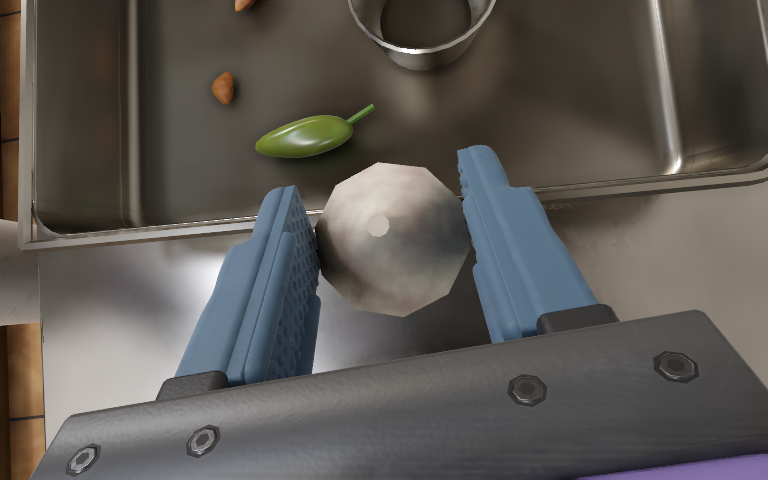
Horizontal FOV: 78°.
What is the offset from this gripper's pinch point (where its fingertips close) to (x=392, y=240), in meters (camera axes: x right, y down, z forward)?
(0.002, 0.011, -0.028)

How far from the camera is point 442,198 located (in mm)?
144

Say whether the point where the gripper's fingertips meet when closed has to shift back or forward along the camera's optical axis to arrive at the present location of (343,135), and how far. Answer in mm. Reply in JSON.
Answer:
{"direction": "forward", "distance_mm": 116}

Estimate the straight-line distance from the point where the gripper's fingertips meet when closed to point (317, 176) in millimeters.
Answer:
141

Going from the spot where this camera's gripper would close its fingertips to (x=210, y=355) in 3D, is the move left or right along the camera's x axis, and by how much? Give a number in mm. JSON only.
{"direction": "left", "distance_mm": 34}

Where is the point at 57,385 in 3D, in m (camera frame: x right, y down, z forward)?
(-0.204, 0.091, 0.297)

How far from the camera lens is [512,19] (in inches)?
11.04

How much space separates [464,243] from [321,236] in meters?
0.045

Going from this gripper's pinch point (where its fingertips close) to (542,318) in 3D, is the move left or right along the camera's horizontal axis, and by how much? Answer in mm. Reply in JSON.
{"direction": "right", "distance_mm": 26}

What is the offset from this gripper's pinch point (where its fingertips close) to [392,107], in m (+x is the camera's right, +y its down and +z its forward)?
(0.005, -0.068, 0.131)

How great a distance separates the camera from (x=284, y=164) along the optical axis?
290 mm

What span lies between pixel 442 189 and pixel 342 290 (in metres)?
0.044

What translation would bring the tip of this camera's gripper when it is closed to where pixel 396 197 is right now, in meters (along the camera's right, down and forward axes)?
(0.003, -0.001, -0.020)

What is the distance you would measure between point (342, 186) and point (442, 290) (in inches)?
1.78

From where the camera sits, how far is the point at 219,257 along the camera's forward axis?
0.958ft

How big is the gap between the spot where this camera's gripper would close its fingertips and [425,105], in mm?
148

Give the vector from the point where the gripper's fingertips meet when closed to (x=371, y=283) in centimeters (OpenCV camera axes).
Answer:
(-0.4, 2.4, -1.5)

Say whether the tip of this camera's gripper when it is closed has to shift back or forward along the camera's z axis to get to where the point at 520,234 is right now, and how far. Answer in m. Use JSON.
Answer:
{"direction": "back", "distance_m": 0.052}

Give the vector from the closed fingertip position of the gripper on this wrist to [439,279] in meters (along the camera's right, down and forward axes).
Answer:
(0.016, 0.023, -0.011)

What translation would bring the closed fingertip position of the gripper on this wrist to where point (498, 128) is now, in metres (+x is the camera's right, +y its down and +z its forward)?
(0.066, -0.053, 0.121)
